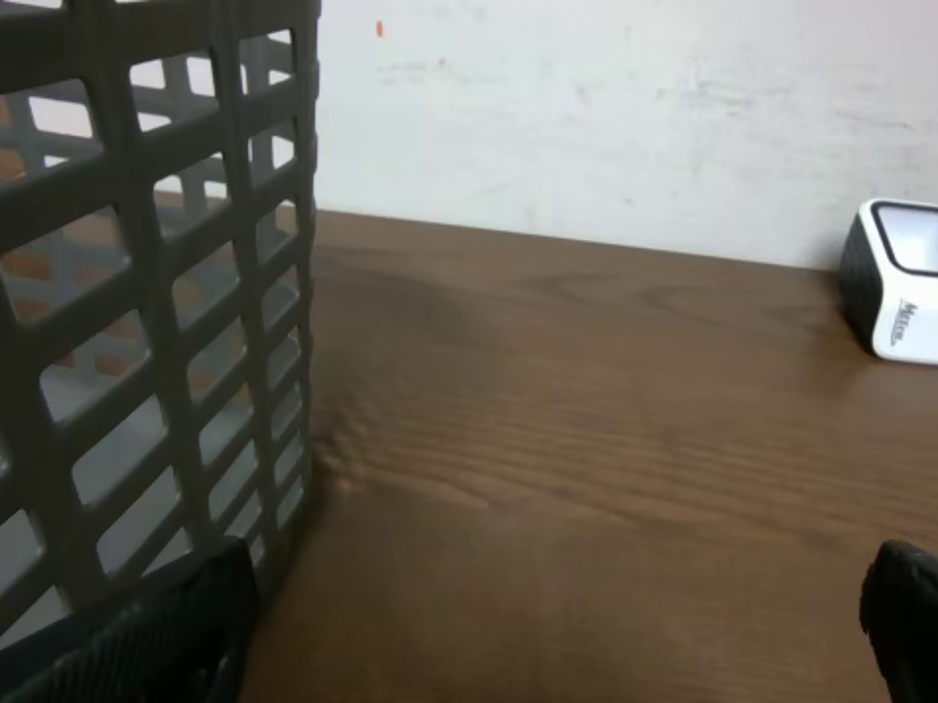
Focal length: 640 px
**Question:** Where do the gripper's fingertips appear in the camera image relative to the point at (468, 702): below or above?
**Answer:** above

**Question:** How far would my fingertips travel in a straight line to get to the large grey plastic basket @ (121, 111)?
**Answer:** 11.6 cm

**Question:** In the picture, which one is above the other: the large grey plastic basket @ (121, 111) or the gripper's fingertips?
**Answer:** the large grey plastic basket @ (121, 111)

